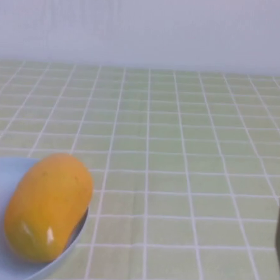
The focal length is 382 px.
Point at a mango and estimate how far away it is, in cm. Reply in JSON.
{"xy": [49, 206], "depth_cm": 32.5}
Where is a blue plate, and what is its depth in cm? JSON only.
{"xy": [0, 265], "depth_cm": 32.9}
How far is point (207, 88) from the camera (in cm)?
69.8
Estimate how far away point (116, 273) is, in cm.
33.2
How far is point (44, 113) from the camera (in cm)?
57.5
